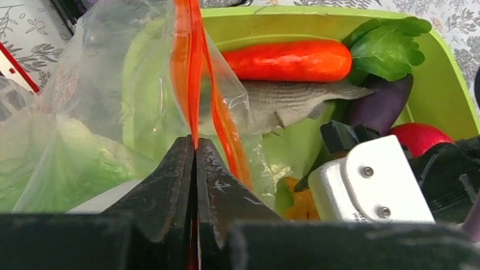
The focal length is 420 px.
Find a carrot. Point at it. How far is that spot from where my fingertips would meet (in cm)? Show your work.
Where the fingertips would meet: at (194, 146), depth ≈ 14.9 cm
Carrot: at (310, 60), depth ≈ 41.0 cm
Forward = object depth − fingertip depth = 41.0 − 14.9 = 26.1 cm
Right of the fingertips ≈ 11.1 cm
Down from the fingertips ≈ -5.2 cm
Distance = √(forward² + right² + down²) = √(26.1² + 11.1² + (-5.2)²) = 28.8 cm
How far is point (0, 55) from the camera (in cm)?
33.4
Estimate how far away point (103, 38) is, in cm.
18.3
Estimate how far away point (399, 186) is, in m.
0.197
